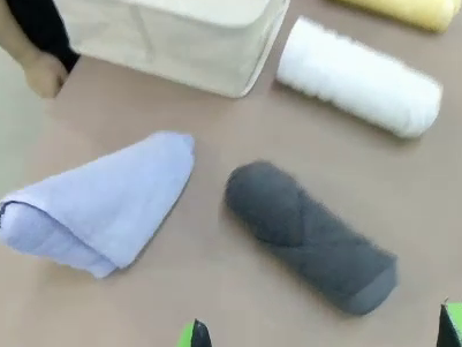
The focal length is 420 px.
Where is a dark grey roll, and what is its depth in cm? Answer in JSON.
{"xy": [336, 259], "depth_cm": 42.0}
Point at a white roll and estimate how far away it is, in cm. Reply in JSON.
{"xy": [370, 84], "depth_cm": 48.9}
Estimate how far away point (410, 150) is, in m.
0.550
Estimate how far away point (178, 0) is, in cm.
56.4
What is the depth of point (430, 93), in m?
0.491
